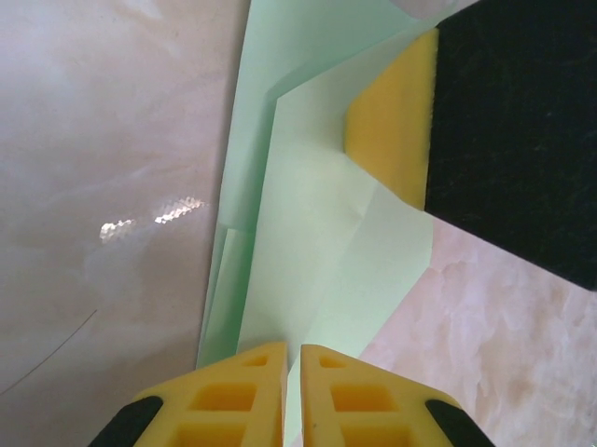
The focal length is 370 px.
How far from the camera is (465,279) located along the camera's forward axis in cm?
16.8

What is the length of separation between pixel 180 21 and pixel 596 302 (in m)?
0.335

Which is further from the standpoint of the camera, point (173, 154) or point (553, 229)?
point (173, 154)

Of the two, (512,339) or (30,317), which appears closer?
(30,317)

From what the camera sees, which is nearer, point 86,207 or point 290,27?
point 86,207

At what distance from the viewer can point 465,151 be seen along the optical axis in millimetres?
52

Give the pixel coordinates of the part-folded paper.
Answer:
[308, 242]

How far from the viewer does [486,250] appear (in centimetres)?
17.9

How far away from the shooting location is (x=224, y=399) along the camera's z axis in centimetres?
7.1

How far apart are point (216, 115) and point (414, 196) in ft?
0.197

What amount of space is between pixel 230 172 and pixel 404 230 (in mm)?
71

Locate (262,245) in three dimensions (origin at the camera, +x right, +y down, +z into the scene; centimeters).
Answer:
(-0.8, 0.5, 10.3)

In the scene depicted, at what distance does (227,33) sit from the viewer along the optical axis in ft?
0.327

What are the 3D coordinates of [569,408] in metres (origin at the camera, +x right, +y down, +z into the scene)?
(0.185, 0.122, 0.243)

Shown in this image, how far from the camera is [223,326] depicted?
0.322 feet

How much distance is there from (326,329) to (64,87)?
0.094 meters

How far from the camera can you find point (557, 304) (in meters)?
0.231

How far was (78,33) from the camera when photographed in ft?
0.260
